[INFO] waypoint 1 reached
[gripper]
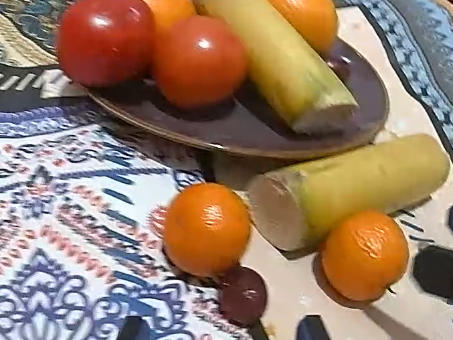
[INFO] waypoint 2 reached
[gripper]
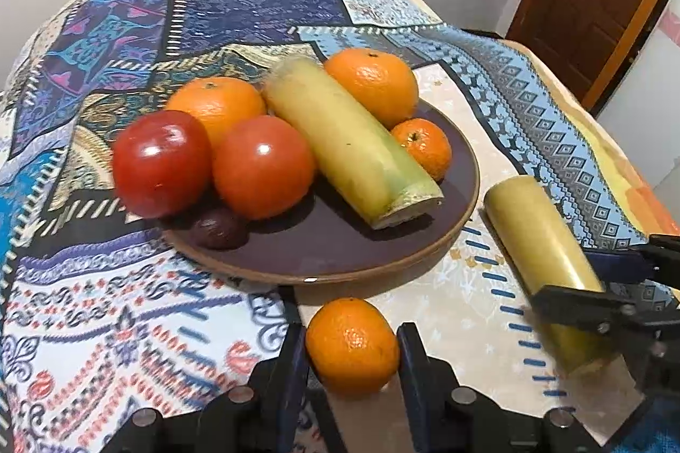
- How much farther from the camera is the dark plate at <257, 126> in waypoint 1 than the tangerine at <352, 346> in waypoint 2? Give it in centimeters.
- 11.5 centimeters.
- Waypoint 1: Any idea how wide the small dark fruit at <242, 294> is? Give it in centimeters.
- 1.8 centimeters.
